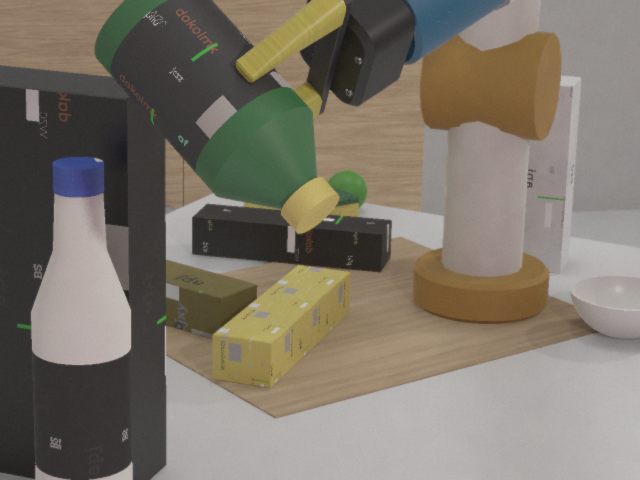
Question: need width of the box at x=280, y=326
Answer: Approximately 59 mm.

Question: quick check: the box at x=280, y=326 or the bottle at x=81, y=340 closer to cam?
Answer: The bottle.

